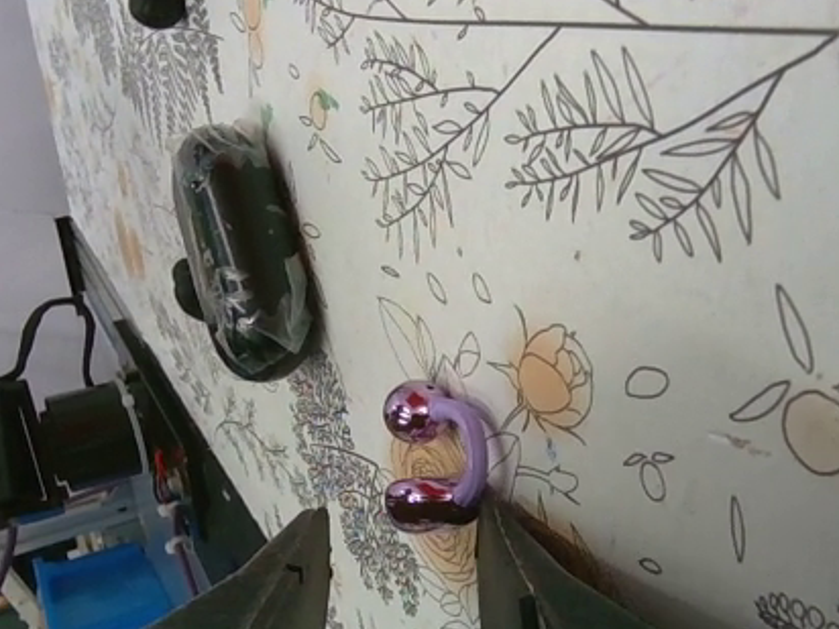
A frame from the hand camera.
right shift needed to reach the small black earbud near 155,5? Return a boolean. false
What's the approach-axis offset to the small black earbud near 155,5 from the fingertips? 6.6 inches
